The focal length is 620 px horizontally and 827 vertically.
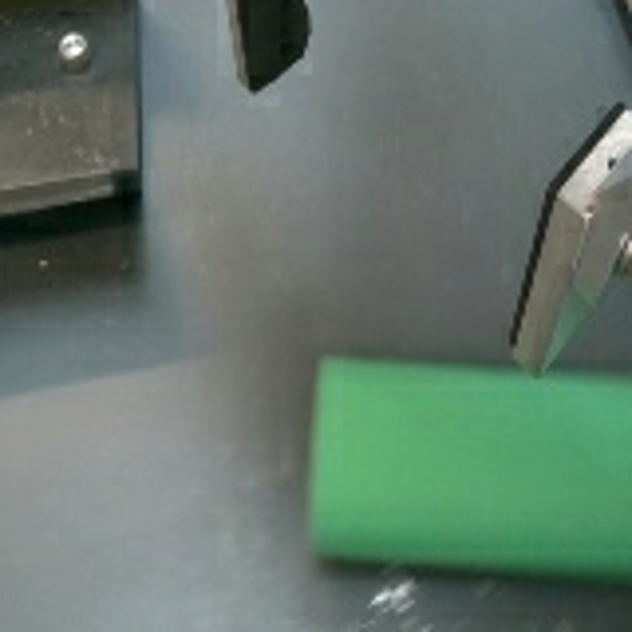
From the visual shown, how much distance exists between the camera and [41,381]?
8.07 inches

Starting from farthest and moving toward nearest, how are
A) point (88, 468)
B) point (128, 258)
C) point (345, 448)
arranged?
point (128, 258) → point (88, 468) → point (345, 448)

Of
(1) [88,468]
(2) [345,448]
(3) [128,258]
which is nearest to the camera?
(2) [345,448]

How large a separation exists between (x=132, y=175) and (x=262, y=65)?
0.068 metres

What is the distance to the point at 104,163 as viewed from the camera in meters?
0.227

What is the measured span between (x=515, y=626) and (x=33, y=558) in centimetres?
13.9

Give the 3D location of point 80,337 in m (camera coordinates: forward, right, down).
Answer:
(0.210, -0.077, 0.005)

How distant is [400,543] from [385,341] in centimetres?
5.9

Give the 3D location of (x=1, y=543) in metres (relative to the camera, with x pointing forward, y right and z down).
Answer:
(0.187, -0.091, 0.049)

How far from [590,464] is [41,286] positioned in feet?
0.592

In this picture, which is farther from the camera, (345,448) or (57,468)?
(57,468)

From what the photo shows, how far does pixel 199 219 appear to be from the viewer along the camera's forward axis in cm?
22.7

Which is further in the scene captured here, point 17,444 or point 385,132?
point 385,132

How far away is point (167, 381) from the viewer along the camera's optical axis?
204 millimetres

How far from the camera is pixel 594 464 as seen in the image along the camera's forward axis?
6.30 inches

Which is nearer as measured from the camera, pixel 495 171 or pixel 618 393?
pixel 618 393

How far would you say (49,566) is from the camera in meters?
0.184

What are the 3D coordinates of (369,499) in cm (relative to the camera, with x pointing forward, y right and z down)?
(16.1, 1.4, 3.6)

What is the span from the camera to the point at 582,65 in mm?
251

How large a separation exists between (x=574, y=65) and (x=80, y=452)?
22.0cm

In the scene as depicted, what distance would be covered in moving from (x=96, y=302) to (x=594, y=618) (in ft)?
0.572

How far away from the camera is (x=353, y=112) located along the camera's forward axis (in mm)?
244

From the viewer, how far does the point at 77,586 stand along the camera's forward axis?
0.595 ft
